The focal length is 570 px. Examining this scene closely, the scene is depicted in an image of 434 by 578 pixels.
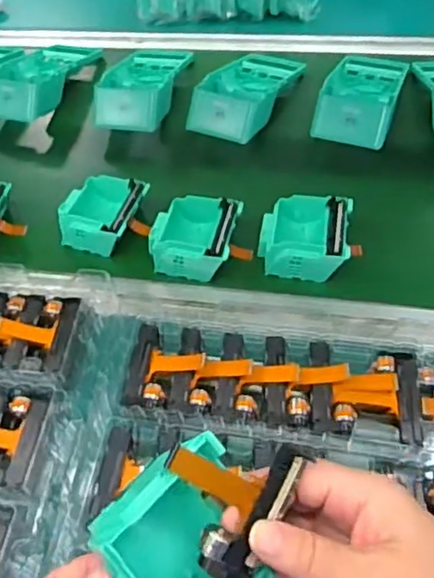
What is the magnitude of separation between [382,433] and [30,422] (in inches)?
9.71

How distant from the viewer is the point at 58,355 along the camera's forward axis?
1.456ft

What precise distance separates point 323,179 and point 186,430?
0.37 meters

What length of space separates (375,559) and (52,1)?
122.9cm

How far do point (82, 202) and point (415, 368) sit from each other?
342 mm

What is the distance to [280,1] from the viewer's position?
0.80m

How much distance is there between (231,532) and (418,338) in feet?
0.76

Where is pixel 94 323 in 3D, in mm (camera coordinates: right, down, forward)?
(-102, 27, 476)

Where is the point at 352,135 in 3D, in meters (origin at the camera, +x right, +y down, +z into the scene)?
(0.146, -0.167, 0.609)

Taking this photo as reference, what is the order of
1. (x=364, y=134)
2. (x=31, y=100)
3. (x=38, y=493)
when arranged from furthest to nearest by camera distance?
(x=31, y=100) > (x=364, y=134) > (x=38, y=493)

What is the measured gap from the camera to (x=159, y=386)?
42.7 centimetres

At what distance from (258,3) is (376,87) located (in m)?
0.26

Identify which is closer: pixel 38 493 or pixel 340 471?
pixel 340 471

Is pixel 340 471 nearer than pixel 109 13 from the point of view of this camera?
Yes

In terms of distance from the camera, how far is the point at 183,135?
0.67 metres

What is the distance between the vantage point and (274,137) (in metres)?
0.68

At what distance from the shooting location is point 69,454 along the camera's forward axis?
41.6 centimetres

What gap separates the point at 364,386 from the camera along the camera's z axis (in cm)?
42.0

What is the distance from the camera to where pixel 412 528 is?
0.26 meters

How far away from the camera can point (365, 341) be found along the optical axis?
0.44m

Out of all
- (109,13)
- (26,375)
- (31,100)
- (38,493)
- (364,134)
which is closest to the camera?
(38,493)

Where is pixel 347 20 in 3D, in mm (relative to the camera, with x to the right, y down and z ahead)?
(217, -448, 917)

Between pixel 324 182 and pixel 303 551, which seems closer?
pixel 303 551
